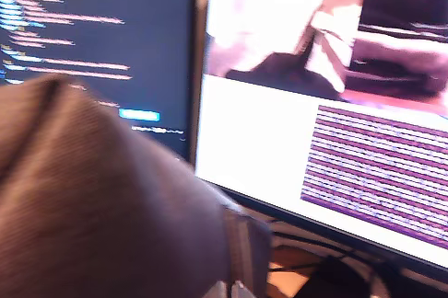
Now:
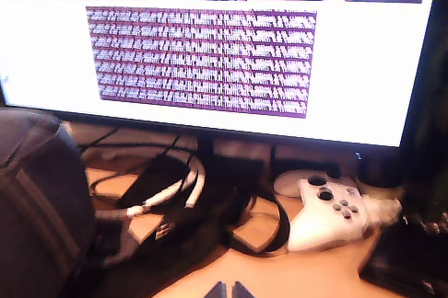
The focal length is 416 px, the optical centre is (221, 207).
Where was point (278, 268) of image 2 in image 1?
out of view
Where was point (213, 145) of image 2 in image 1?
[401, 265]
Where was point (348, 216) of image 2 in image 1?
out of view
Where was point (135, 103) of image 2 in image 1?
[341, 213]
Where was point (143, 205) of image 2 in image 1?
out of view
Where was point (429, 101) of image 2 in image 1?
out of view
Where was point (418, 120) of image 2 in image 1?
out of view
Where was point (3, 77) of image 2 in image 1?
[203, 151]
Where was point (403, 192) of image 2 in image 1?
out of view
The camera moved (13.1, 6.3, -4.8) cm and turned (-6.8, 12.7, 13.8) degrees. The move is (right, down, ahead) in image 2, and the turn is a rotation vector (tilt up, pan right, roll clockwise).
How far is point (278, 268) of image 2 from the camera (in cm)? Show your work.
Same point in image 1: out of view, so can't triangulate
Estimated depth: about 49.2 cm
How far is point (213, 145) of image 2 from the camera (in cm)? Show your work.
Same point in image 1: (401, 265)
Lens distortion: small
Corrected for the turn = (401, 265) rotated by (6.8, -12.7, -13.8) degrees = (302, 183)
Disparity in x = 302 - 213 = 89 px
Pixels from centre = 302 - 221 = 81 px
Depth = (focal length * move right - pixels from centre * move ahead) / disparity = (416 * 13.1 - 81 * (-4.8)) / 89 = (5449.6 - (-388.8)) / 89 = 5838.4 / 89 = 65.6 cm
